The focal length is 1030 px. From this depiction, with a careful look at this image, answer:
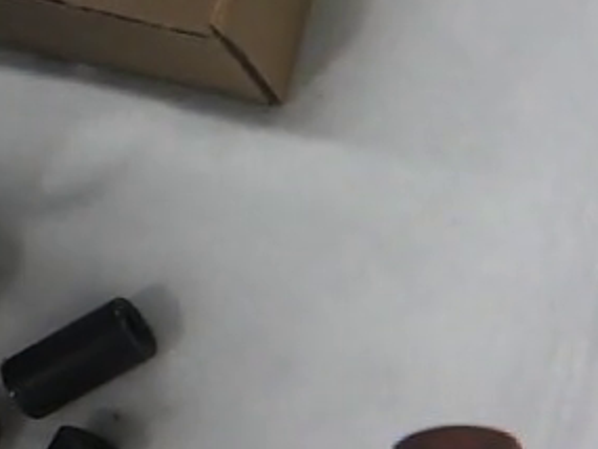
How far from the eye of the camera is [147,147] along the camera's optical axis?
280mm

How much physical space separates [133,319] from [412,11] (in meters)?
0.107

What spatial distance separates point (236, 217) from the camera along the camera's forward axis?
10.68 inches

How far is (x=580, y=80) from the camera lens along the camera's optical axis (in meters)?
0.257

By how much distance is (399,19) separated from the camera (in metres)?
0.270

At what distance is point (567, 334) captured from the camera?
0.811ft

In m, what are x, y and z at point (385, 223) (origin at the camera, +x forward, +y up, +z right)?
(0.262, 0.000, 0.022)

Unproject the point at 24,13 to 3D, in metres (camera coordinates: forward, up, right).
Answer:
(0.260, 0.049, -0.064)

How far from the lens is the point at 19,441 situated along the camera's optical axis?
275 mm

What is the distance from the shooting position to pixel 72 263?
27.9cm

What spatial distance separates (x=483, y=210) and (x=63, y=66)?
0.119 metres

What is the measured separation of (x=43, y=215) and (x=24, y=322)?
2.8 cm

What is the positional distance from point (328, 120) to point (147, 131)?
0.158 ft

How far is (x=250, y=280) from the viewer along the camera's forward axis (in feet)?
0.878

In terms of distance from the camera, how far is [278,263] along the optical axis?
0.267 metres

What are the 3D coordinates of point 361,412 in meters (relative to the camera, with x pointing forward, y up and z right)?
(0.256, -0.047, 0.015)

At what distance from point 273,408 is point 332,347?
2.1 cm

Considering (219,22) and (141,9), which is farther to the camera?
(141,9)

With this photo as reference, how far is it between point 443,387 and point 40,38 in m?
0.134
